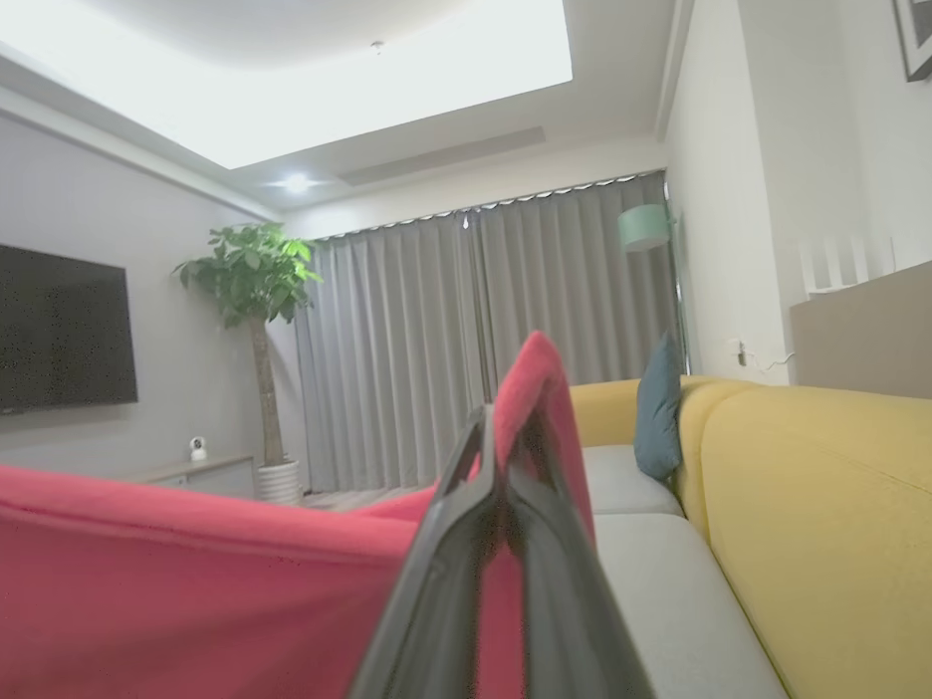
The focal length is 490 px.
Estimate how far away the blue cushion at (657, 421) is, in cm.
167.5
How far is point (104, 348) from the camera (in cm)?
235.4
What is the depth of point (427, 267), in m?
3.778
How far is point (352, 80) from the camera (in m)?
2.743
